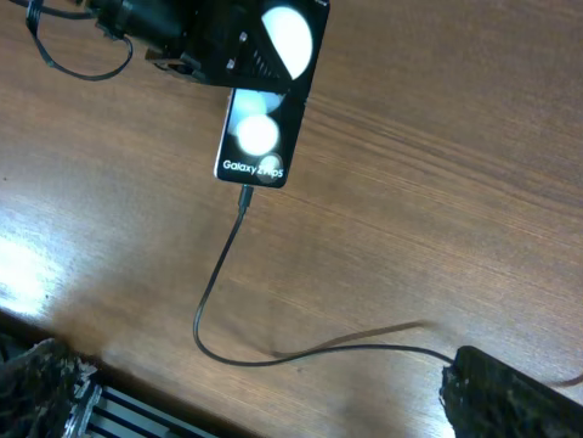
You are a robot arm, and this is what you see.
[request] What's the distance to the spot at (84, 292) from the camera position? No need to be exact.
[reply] 43 cm
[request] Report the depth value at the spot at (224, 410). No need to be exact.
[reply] 41 cm
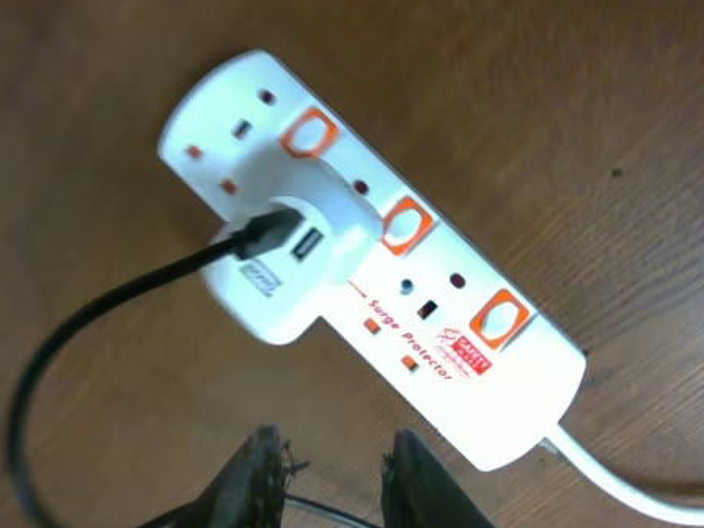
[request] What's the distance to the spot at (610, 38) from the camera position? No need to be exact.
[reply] 21 cm
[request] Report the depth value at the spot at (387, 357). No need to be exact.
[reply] 22 cm
